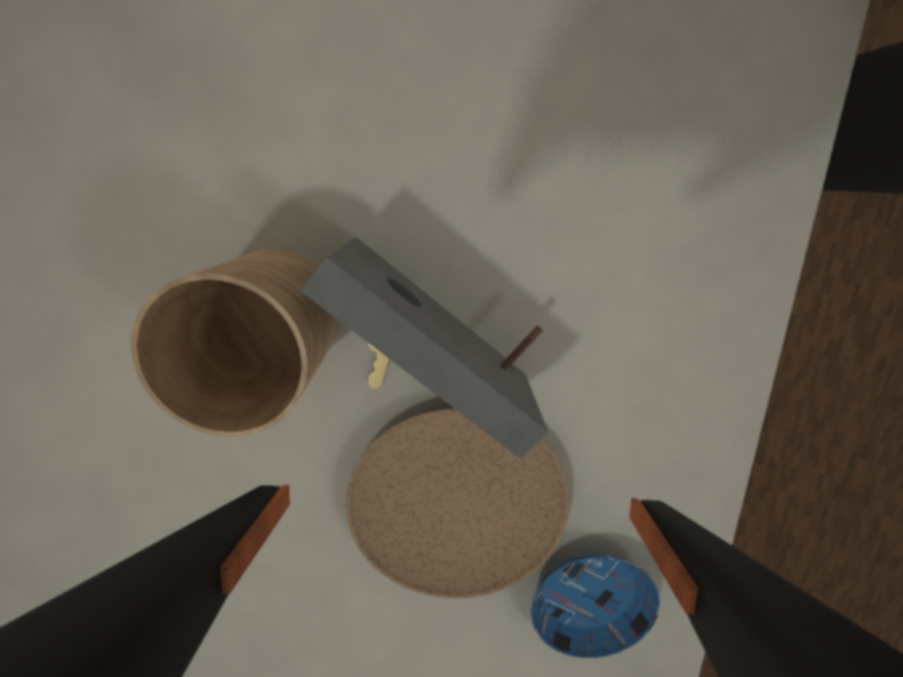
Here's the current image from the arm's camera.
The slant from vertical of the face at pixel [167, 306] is 1°.
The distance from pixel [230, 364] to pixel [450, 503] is 6.6 inches.
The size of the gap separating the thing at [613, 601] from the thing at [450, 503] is 0.3 inches.
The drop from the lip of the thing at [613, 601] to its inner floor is 0.6 inches.
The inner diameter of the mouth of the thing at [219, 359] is 2.8 inches.
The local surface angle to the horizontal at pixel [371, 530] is 23°.
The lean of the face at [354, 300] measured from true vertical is 90°.
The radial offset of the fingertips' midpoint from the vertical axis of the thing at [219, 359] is 4.0 inches.
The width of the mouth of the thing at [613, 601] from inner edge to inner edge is 3.4 inches.
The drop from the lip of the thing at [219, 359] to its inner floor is 3.1 inches.
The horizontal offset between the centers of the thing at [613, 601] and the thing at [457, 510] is 4.9 inches.
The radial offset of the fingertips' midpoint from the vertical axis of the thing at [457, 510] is 5.1 inches.
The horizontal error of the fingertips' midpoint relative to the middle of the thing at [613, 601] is 9.1 inches.
